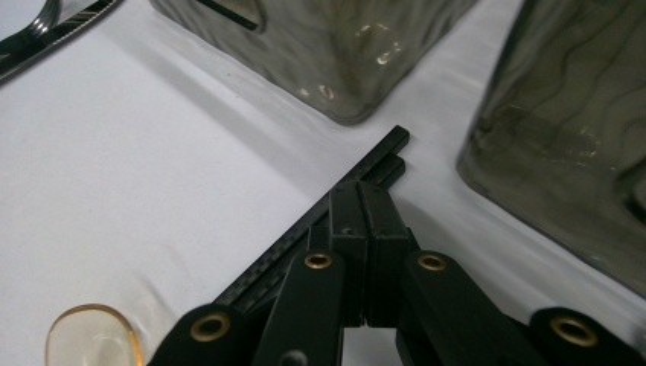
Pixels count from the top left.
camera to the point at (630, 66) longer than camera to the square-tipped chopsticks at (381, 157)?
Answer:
No.
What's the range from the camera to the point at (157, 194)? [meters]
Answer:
Roughly 0.13 m from the viewpoint.
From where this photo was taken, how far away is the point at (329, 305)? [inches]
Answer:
Roughly 2 in.
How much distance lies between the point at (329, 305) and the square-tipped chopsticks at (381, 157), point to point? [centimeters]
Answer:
It comes to 7 cm.
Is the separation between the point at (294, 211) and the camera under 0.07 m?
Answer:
No.
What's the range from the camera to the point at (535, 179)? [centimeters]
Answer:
I'd estimate 9 cm.
